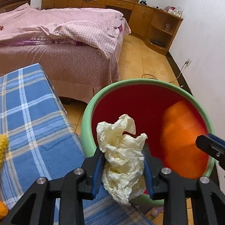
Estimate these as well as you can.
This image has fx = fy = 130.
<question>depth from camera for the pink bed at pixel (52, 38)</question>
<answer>57.5 centimetres</answer>
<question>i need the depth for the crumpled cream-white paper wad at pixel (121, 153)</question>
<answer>9.7 centimetres</answer>
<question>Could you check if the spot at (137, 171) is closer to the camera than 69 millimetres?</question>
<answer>no</answer>
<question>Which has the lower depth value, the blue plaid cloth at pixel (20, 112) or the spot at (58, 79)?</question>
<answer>the blue plaid cloth at pixel (20, 112)</answer>
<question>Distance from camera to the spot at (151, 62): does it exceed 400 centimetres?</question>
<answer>no</answer>
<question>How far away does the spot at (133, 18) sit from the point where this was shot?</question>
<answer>218.5 centimetres</answer>
